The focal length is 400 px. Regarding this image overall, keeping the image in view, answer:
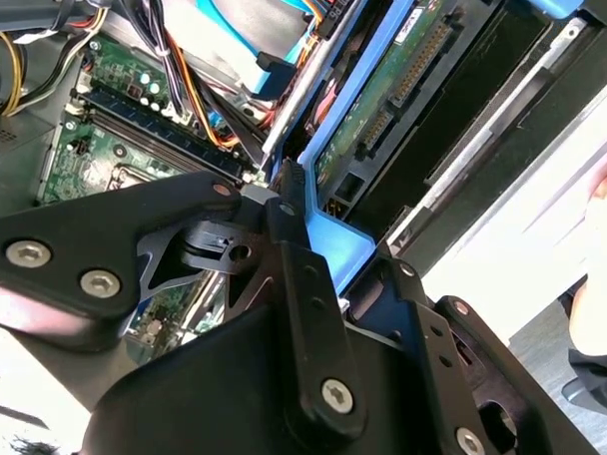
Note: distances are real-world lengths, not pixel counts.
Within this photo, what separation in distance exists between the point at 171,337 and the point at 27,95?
25.6 centimetres

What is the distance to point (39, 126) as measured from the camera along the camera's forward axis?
0.330 meters

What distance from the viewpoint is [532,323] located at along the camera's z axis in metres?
1.573

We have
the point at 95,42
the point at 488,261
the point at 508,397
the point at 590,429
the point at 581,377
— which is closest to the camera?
the point at 508,397

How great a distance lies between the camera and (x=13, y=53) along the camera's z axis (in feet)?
0.896

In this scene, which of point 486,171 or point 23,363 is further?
point 486,171

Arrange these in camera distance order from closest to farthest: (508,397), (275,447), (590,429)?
(275,447) → (508,397) → (590,429)

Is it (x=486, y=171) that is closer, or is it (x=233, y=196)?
(x=233, y=196)

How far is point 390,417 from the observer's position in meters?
0.072

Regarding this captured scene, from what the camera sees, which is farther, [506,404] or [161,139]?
[161,139]

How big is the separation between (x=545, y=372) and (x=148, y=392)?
81.17 inches

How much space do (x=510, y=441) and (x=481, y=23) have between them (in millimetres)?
125

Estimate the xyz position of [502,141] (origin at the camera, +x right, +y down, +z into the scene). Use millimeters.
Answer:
(87, -38, 173)

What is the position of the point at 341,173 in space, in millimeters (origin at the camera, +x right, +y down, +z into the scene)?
(14, -20, 147)

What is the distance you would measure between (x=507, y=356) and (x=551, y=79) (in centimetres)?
12.0

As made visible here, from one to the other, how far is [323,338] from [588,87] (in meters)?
0.161

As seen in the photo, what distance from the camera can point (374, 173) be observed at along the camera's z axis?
0.487 feet

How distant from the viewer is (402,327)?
0.320 ft

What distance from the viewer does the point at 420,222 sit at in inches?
7.78

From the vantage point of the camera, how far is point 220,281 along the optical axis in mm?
325

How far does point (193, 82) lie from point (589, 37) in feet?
0.707

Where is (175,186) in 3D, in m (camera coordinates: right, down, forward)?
(-0.033, -0.011, 0.100)

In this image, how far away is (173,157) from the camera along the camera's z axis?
0.329 m
